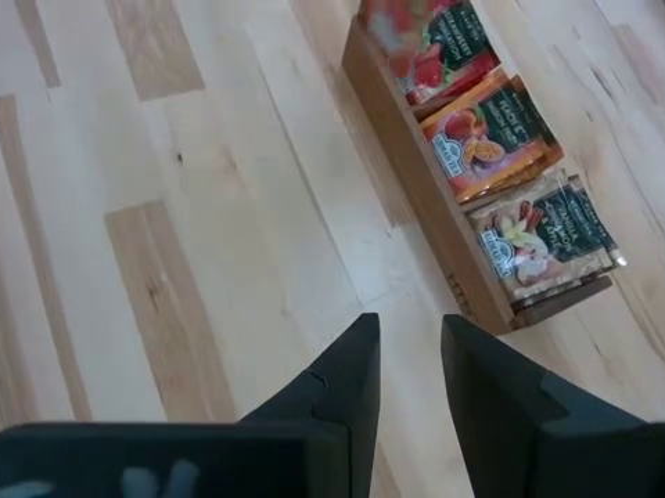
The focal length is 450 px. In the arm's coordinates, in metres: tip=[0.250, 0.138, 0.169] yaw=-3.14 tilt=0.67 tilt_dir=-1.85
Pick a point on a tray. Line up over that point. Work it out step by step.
Tray: pixel (408, 180)
Spot straight below the gripper: (321, 360)
Gap right in the image ≈ 0.056 m
Gap up in the image ≈ 0.126 m
Image right, in the arm's axes = (cos(yaw), sin(yaw)) = (cos(-3.14), sin(-3.14)) = (-1.000, -0.002)
Image up, in the arm's axes = (-sin(yaw), cos(yaw)) = (0.002, -1.000)
Move = gap right * image right + gap up * image up = 0.056 * (-1.000, -0.002) + 0.126 * (0.002, -1.000) = (-0.056, -0.126) m
Target = tip + move = (0.250, 0.138) + (-0.056, -0.126) = (0.194, 0.012) m
Distance to move = sqrt((-0.056)^2 + (-0.126)^2) = 0.138 m
Lined up before moving (within 0.02 m)? 0.138 >= 0.02, so no
